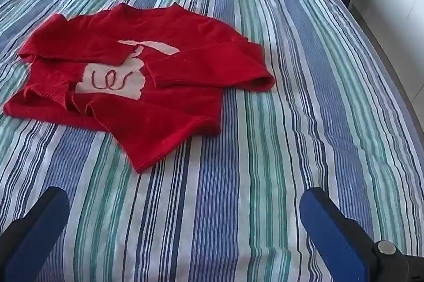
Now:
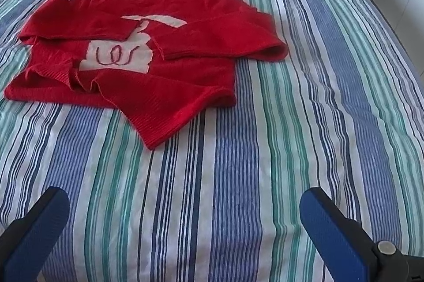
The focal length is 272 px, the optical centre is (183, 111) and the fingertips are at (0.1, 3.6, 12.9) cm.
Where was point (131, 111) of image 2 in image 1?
[122, 135]
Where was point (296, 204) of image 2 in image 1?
[272, 229]
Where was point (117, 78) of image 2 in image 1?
[110, 103]
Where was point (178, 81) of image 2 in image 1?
[168, 109]
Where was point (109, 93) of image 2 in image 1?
[102, 117]
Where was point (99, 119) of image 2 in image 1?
[92, 140]
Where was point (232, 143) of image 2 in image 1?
[215, 170]
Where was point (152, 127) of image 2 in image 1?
[141, 152]
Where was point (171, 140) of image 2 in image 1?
[158, 164]
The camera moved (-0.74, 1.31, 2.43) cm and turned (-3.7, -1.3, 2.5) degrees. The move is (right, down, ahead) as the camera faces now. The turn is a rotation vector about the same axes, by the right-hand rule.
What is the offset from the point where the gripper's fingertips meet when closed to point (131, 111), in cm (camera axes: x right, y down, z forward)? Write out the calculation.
Match in image 1: (122, 135)
Lens distortion: small
Corrected for the turn = (122, 135) rotated by (3.7, 1.3, -2.5) degrees = (129, 120)
Parallax in y = 120 − 111 = 9 px, too small to triangulate
Estimated depth ≈ 34.1 cm
Right of the camera = (x − centre x) × depth ÷ focal length = (131 − 183) × 34.1 ÷ 272 = -6.5 cm
Down from the camera = (y − centre y) × depth ÷ focal length = (111 − 111) × 34.1 ÷ 272 = 0.0 cm
From the fingertips = (right, down, depth) − fingertips = (-6.5, 0.0, 34.1) − (0.1, 3.6, 12.9) = (-6.6, -3.6, 21.2) cm
Between the fingers? no
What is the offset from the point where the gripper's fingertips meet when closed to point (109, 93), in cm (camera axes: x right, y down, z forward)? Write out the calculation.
Match in image 1: (102, 117)
Lens distortion: too large to triangulate
Estimated depth ≈ 34.3 cm
Right of the camera ≈ -9.6 cm
Down from the camera ≈ -2.3 cm
From the fingertips = (right, down, depth) − fingertips = (-9.6, -2.3, 34.3) − (0.1, 3.6, 12.9) = (-9.7, -5.9, 21.4) cm
Between the fingers? no
